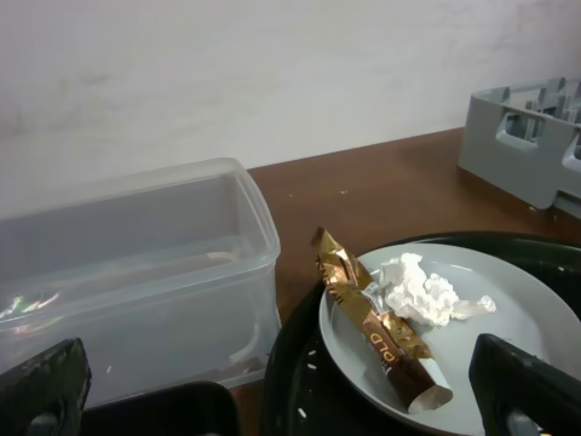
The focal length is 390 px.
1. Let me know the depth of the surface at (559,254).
That's 37.2 cm.
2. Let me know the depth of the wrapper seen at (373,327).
That's 29.4 cm.
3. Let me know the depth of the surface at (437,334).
That's 31.0 cm.
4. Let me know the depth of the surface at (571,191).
That's 42.1 cm.
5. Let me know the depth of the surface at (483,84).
That's 70.9 cm.
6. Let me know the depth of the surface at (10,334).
That's 21.6 cm.
